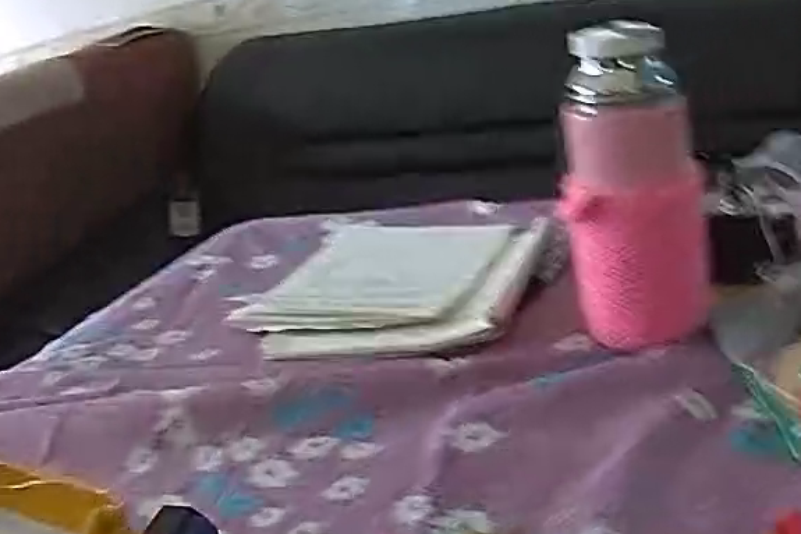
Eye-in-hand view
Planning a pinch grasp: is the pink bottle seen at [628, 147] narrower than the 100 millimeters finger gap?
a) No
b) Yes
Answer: b
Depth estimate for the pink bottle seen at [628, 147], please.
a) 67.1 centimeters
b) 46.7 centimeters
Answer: b
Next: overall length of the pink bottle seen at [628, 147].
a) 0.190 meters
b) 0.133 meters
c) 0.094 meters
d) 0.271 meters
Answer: a
